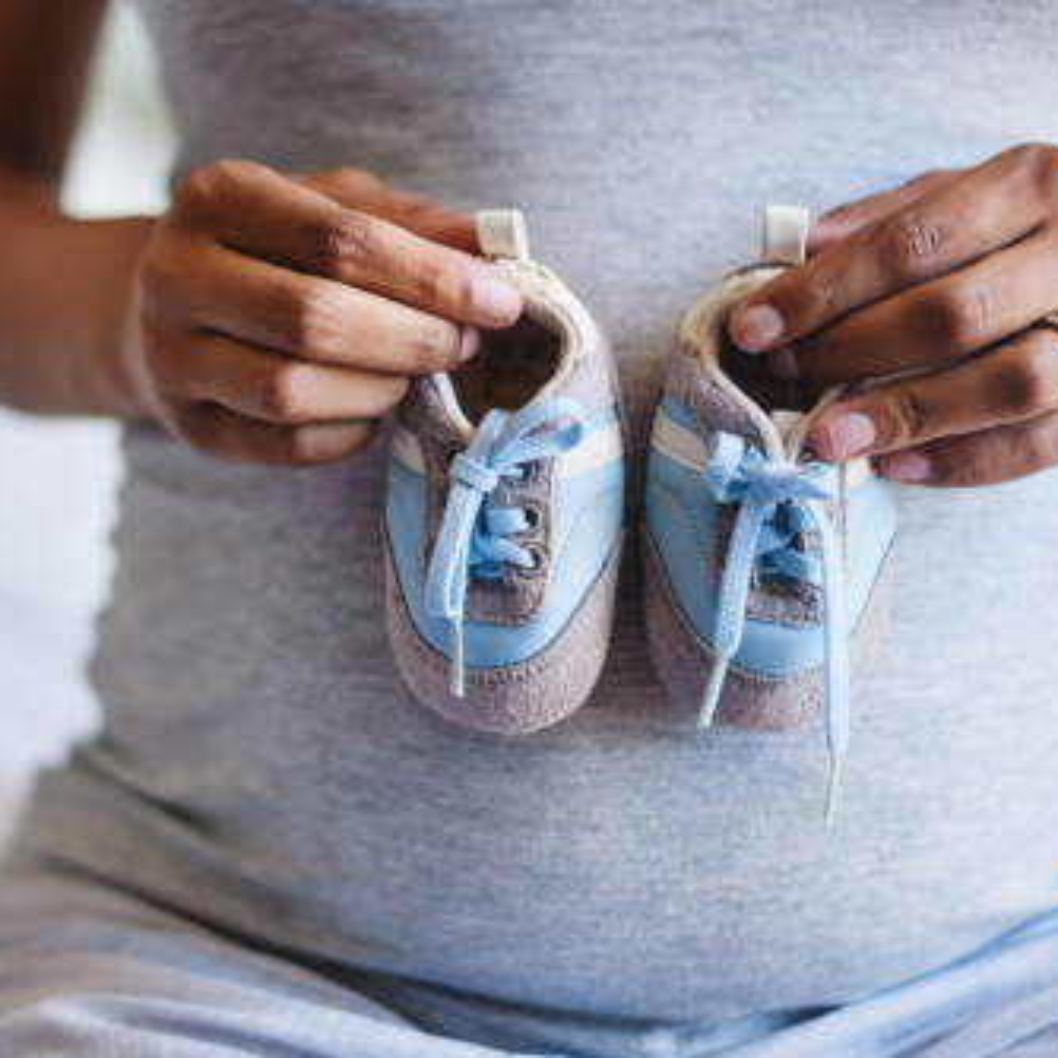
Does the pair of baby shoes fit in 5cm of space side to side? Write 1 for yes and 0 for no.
0
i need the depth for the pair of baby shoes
54.2cm
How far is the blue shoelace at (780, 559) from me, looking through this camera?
54.0cm
